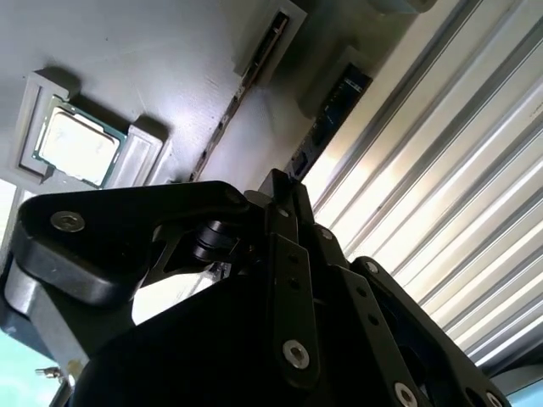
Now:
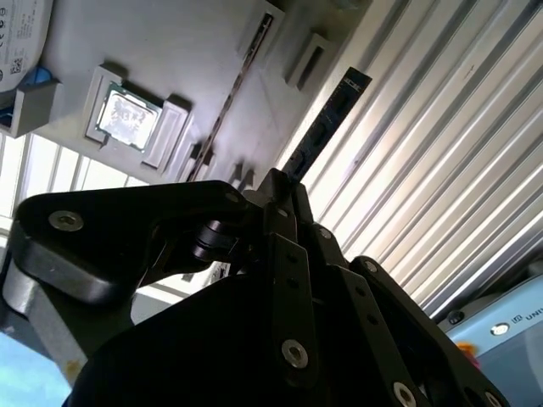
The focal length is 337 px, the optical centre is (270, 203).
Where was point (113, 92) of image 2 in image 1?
[56, 110]
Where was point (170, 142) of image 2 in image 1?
[138, 180]
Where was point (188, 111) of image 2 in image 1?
[163, 140]
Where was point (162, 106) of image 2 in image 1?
[127, 132]
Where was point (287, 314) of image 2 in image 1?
on the gripper
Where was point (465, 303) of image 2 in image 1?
[492, 371]
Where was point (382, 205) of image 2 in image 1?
[407, 262]
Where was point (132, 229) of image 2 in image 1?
on the gripper
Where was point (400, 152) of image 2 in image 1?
[437, 201]
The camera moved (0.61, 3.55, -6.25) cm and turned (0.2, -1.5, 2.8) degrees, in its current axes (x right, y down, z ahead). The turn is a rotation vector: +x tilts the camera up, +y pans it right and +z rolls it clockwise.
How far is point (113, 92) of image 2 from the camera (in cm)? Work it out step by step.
Same point in image 1: (56, 110)
Lens distortion: small
Without the rotation = (56, 110) rotated by (-0.2, 1.5, -2.8) degrees = (64, 123)
Disparity in x = 64 - 113 = -49 px
Pixels from centre = 64 - 270 = -206 px
Depth = (focal length * move right - pixels from centre * move ahead) / disparity = (337 * 0.61 - (-206) * (-6.25)) / (-49) = (205.57 - 1287.5) / (-49) = -1081.93 / (-49) = 22.1 cm
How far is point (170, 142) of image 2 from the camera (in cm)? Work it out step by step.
Same point in image 1: (138, 180)
Lens distortion: small
Without the rotation = (138, 180) rotated by (-0.2, 1.5, -2.8) degrees = (147, 188)
Disparity in y = 188 - 142 = 46 px
Pixels from centre = 188 - 203 = -15 px
Depth = (focal length * move down - pixels from centre * move ahead) / disparity = (337 * 3.55 - (-15) * (-6.25)) / 46 = (1196.35 - 93.75) / 46 = 1102.6 / 46 = 24.0 cm
